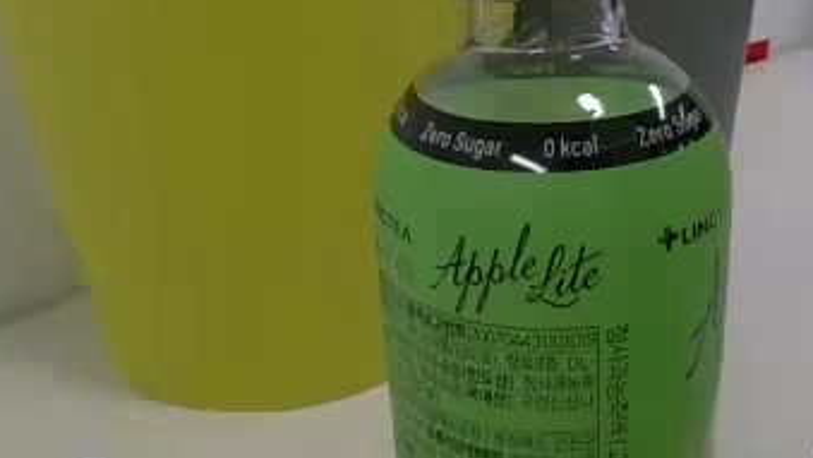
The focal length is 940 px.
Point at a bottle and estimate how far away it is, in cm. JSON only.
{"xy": [555, 404], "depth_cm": 15.1}
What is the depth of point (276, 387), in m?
0.363
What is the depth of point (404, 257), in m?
0.155
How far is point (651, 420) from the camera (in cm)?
15.6
